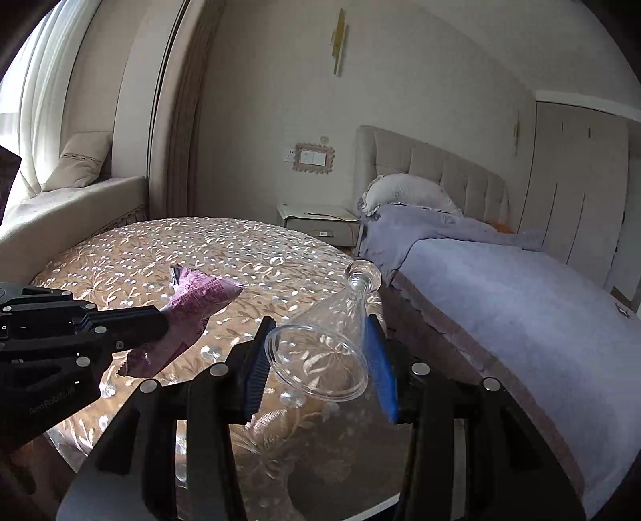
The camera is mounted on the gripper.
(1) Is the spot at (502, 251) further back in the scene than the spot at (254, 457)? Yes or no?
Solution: Yes.
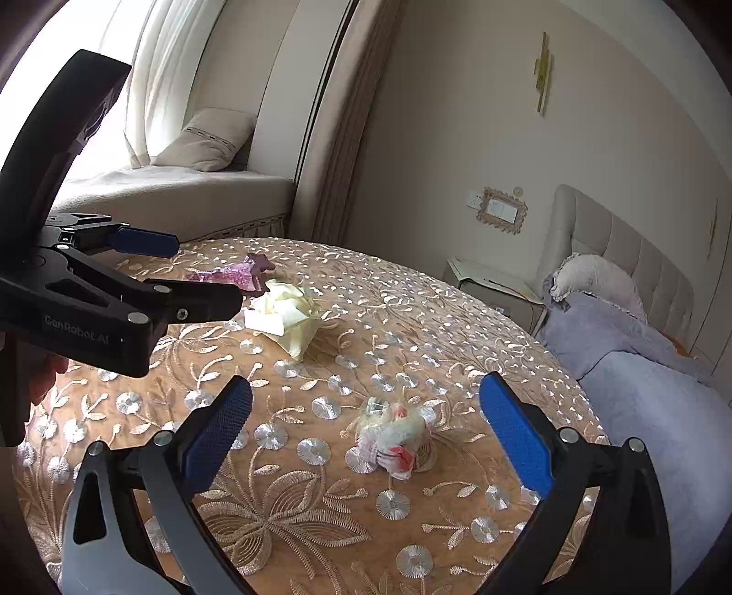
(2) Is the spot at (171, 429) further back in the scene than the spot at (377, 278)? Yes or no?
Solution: No.
